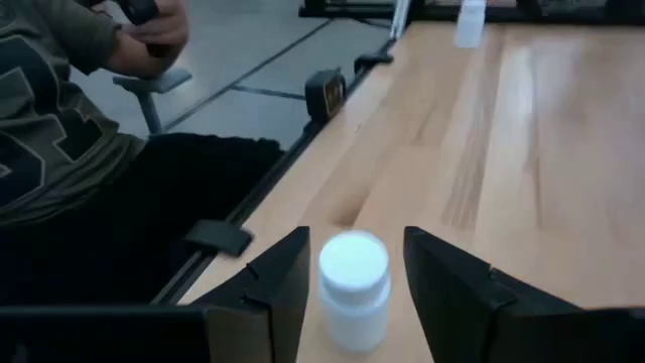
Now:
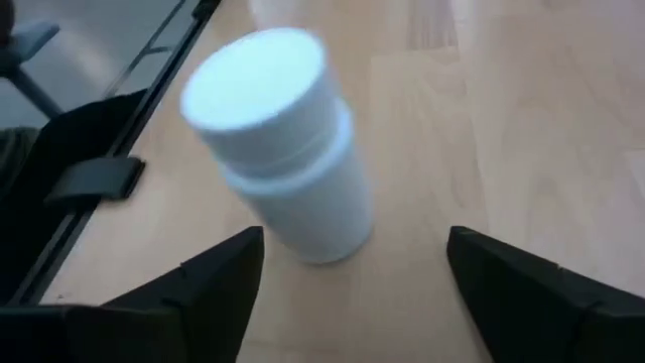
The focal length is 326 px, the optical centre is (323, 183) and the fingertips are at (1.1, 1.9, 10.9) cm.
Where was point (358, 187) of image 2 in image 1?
[381, 321]
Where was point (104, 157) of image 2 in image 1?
[224, 222]
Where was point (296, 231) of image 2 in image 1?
[343, 332]
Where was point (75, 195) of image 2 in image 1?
[203, 243]
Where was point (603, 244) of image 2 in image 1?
out of view
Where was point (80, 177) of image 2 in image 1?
[206, 231]
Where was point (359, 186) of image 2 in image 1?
[381, 321]
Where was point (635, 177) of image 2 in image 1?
out of view
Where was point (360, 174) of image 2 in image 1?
[384, 315]
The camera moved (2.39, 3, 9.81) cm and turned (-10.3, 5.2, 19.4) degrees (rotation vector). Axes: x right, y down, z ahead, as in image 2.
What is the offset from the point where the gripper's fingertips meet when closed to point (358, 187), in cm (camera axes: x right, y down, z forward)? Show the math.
In image 1: (381, 321)
Lens distortion: small
Corrected for the turn = (381, 321) rotated by (10.3, -5.2, -19.4) degrees = (379, 236)
Parallax in y = 236 − 187 = 49 px
Pixels from centre = 236 − 183 = 53 px
Depth = (focal length × move down − pixels from centre × move ahead) ÷ parallax = (326 × 3 − 53 × 9.81) ÷ 49 = (978 − 519.93) ÷ 49 = 458.07 ÷ 49 = 9.3 cm
Right of the camera = (x − centre x) × depth ÷ focal length = (358 − 323) × 9.3 ÷ 326 = 1.0 cm
Down from the camera = (y − centre y) × depth ÷ focal length = (187 − 183) × 9.3 ÷ 326 = 0.1 cm
From the fingertips = (right, down, depth) − fingertips = (1.0, 0.1, 9.3) − (1.1, 1.9, 10.9) = (-0.1, -1.8, -1.6) cm
Between the fingers? no
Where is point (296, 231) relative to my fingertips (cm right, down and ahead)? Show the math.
In image 1: (343, 332)
Lens distortion: small
Corrected for the turn = (343, 332) rotated by (10.3, -5.2, -19.4) degrees = (349, 257)
Parallax in x = 349 − 296 = 53 px
Pixels from centre = 349 − 323 = 26 px
Depth = (focal length × move right − pixels from centre × move ahead) ÷ parallax = (326 × 2.39 − 26 × 9.81) ÷ 53 = (779.14 − 255.06) ÷ 53 = 524.08 ÷ 53 = 9.9 cm
Right of the camera = (x − centre x) × depth ÷ focal length = (296 − 323) × 9.9 ÷ 326 = -0.8 cm
Down from the camera = (y − centre y) × depth ÷ focal length = (231 − 183) × 9.9 ÷ 326 = 1.5 cm
From the fingertips = (right, down, depth) − fingertips = (-0.8, 1.5, 9.9) − (1.1, 1.9, 10.9) = (-1.9, -0.4, -1.0) cm
Between the fingers? yes
